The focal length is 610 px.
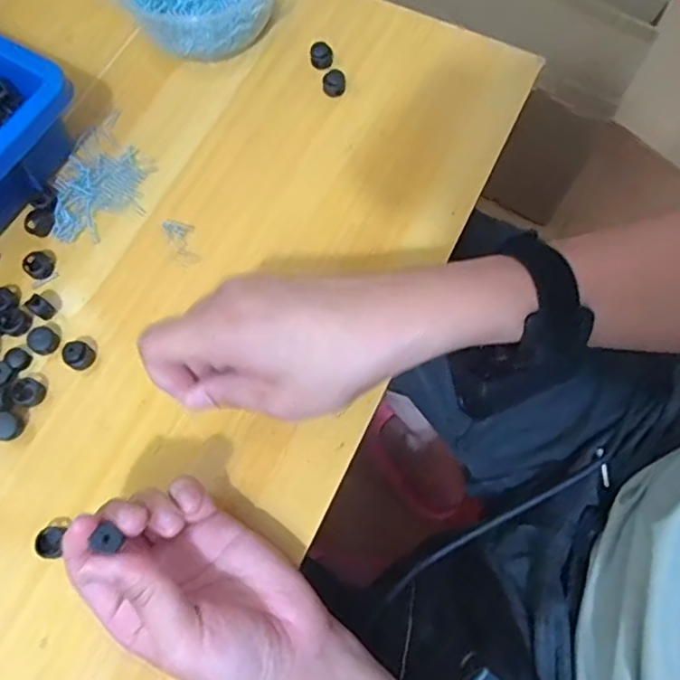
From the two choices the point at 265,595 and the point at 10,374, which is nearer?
the point at 265,595

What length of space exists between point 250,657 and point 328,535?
0.546m

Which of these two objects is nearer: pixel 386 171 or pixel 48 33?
pixel 386 171

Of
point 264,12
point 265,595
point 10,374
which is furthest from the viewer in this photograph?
point 264,12

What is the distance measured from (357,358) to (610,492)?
224mm

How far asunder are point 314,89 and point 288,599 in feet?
1.163

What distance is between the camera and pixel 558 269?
29.8cm

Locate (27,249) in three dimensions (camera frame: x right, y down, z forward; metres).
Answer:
(-0.209, -0.061, 0.409)

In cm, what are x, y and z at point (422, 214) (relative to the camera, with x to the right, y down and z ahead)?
(5.8, -8.7, 42.4)

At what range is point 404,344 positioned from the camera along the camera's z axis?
28.5cm

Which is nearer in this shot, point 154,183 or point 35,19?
point 154,183

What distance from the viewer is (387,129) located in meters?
0.453

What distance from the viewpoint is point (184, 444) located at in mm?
365

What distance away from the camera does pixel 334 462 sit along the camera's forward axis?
1.182 ft

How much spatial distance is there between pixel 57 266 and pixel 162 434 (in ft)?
0.454

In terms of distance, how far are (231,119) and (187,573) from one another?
31.6 cm

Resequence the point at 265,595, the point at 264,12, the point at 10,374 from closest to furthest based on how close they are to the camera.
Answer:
the point at 265,595
the point at 10,374
the point at 264,12

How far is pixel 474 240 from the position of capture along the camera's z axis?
431mm

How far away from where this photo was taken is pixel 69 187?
42.5 centimetres

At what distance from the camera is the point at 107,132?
44.6 cm

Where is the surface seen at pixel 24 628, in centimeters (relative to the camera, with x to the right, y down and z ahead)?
(-17.1, 15.6, 33.1)

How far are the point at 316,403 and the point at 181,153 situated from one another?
0.799 feet

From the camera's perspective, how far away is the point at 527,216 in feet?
3.223
